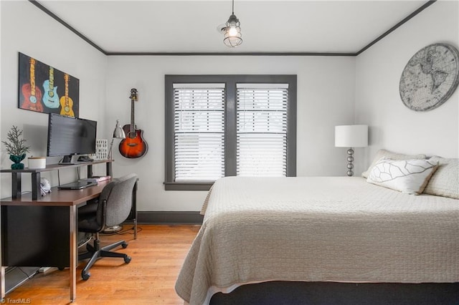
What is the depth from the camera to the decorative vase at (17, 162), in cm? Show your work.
Opposite edges: (9, 156), (26, 156)
True size parallel to the image plane ≈ 13.4 cm
Apparent size = 26 − 9 = 17 px
Focal length ≈ 230 px
Depth = focal length × true size / apparent size = 230 × 13.4 / 17 = 181.3 cm
